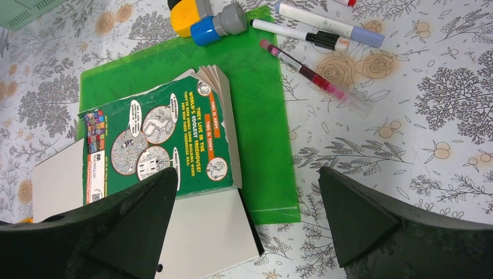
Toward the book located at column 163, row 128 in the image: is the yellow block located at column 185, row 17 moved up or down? down
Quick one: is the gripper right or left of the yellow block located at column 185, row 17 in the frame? right
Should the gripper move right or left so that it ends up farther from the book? right
